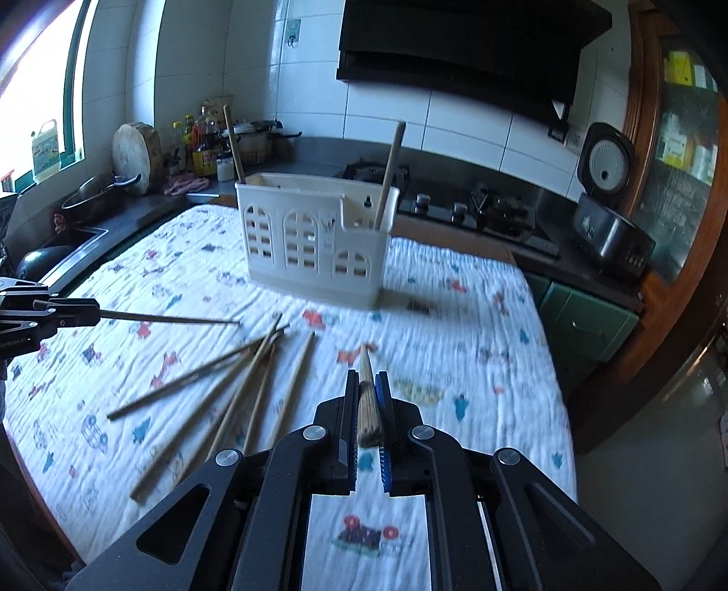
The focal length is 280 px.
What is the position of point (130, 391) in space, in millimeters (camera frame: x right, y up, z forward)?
(-247, -87, 212)

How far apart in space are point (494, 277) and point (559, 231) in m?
0.682

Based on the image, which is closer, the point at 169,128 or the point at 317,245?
the point at 317,245

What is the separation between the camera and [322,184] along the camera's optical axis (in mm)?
323

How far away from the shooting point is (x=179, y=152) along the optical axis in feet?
2.513

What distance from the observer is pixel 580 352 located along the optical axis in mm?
687

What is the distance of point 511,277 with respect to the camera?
46.7cm

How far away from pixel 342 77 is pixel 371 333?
1019 millimetres

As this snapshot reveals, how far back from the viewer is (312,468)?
0.214ft

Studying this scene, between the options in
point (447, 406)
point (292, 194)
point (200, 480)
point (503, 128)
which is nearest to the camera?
point (200, 480)

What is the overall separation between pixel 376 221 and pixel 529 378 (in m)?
0.265

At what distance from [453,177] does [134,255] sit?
1.075 m

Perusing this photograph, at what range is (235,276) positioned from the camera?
385 mm

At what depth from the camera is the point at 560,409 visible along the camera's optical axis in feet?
0.812

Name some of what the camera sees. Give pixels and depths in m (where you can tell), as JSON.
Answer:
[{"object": "pot", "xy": [255, 141], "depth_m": 0.908}, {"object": "caddy", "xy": [314, 241], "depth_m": 0.306}, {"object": "gas hob", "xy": [478, 214], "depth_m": 0.771}, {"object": "rice cooker", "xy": [605, 209]}]

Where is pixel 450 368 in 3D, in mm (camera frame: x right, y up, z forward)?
(95, -64, 291)

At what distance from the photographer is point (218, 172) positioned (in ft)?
2.658

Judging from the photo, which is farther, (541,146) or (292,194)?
(541,146)
